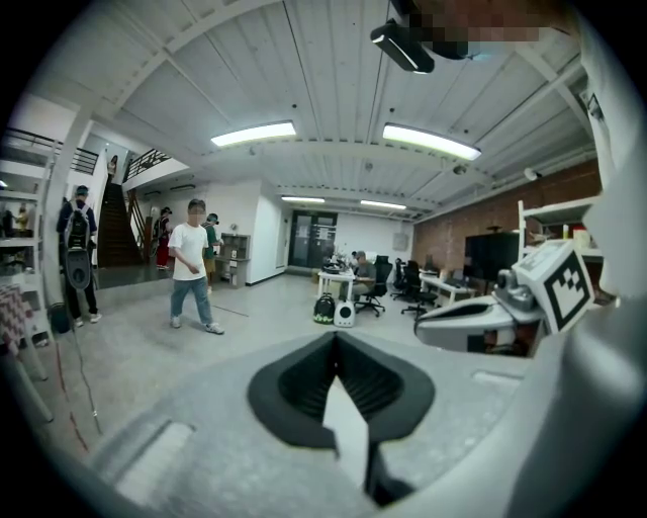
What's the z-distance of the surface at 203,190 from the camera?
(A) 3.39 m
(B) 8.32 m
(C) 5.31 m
A
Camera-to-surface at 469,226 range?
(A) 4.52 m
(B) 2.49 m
B
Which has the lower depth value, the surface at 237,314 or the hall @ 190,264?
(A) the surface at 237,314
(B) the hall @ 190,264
B
